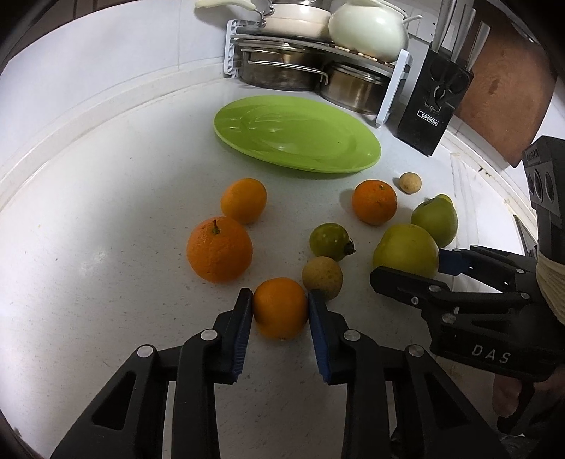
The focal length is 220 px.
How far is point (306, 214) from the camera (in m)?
0.18
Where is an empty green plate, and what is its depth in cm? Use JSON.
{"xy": [297, 134], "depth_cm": 25.8}
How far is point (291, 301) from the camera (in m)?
0.10
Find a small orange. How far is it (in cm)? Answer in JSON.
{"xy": [280, 307], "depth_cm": 10.2}
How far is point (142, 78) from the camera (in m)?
0.28
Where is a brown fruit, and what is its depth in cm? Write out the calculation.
Location: (321, 278)
Edge pixels: (304, 265), (341, 286)
Size in the image = √((341 - 304)² + (286 - 265)²) = 43 px
True size ≈ 2.7 cm
Distance = focal length · true size / size in the image = 220 · 2.7 / 43 = 13.8 cm
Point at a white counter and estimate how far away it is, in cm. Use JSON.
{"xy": [105, 282], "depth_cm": 12.0}
